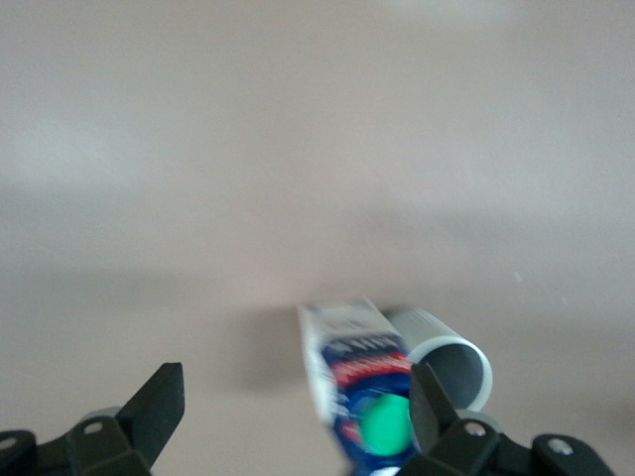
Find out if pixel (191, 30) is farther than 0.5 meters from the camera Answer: no
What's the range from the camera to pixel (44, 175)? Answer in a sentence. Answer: The estimated depth of pixel (44, 175) from the camera is 0.357 meters.
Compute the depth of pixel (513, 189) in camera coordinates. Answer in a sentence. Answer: From the viewpoint of this photo, pixel (513, 189) is 0.414 meters away.
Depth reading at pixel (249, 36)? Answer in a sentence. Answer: The camera is separated from pixel (249, 36) by 0.360 meters.
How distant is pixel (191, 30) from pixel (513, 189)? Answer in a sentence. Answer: Taking depth into account, pixel (513, 189) and pixel (191, 30) are 0.362 meters apart.
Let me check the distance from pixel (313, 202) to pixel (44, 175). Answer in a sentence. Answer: A string stretched from pixel (313, 202) to pixel (44, 175) would measure 0.255 meters.
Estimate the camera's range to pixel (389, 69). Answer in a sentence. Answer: The z-distance from the camera to pixel (389, 69) is 0.380 meters.
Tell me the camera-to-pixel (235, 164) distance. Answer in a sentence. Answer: The z-distance from the camera to pixel (235, 164) is 0.376 meters.
